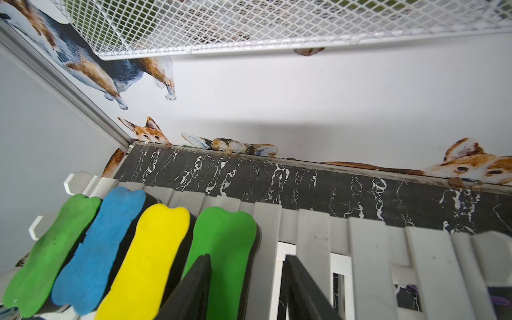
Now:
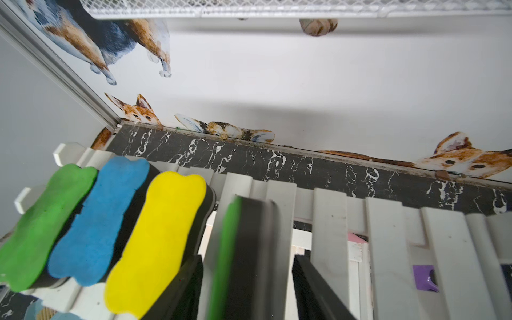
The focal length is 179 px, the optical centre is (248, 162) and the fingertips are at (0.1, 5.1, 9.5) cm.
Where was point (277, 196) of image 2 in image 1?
[262, 219]
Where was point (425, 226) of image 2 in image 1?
[409, 247]
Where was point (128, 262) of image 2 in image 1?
[116, 294]
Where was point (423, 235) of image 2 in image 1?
[407, 256]
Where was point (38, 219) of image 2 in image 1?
[48, 247]
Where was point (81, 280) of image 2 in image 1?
[77, 309]
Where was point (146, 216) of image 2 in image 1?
[134, 249]
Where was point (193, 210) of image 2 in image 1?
[176, 243]
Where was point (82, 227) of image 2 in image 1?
[83, 256]
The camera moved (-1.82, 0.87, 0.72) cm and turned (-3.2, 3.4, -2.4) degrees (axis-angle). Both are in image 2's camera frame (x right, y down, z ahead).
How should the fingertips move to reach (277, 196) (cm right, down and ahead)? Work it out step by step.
Same point in image 1: (262, 219)
Lens distortion: small
Corrected for the turn = (262, 219) rotated by (3.2, -3.4, 2.4) degrees = (249, 208)
Parallax in x = 249 - 277 = -28 px
Pixels from centre = 249 - 248 = 1 px
Depth = (focal length * move right - pixels from centre * move ahead) / parallax = (179 * (-1.82) - 1 * 0.72) / (-28) = (-325.78 - 0.72) / (-28) = -326.5 / (-28) = 11.7 cm
Right of the camera = (x - centre x) * depth / focal length = (277 - 248) * 11.7 / 179 = 1.9 cm
Down from the camera = (y - centre y) * depth / focal length = (196 - 162) * 11.7 / 179 = 2.2 cm
Offset = (right, down, depth) - fingertips = (1.9, 2.2, 11.7) - (0.1, 5.1, 9.5) = (1.8, -2.9, 2.2) cm
Would closing now pinch that exact spot? no
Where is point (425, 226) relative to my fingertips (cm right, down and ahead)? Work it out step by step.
Same point in image 1: (409, 247)
Lens distortion: small
Corrected for the turn = (409, 247) rotated by (3.2, -3.4, 2.4) degrees = (384, 237)
Parallax in x = 384 - 425 = -41 px
Pixels from centre = 384 - 248 = 136 px
Depth = (focal length * move right - pixels from centre * move ahead) / parallax = (179 * (-1.82) - 136 * 0.72) / (-41) = (-325.78 - 97.92) / (-41) = -423.7 / (-41) = 10.3 cm
Right of the camera ≈ 10.2 cm
Down from the camera ≈ 3.5 cm
Offset = (right, down, depth) - fingertips = (10.2, 3.5, 10.3) - (0.1, 5.1, 9.5) = (10.1, -1.6, 0.8) cm
Would closing now pinch that exact spot? no
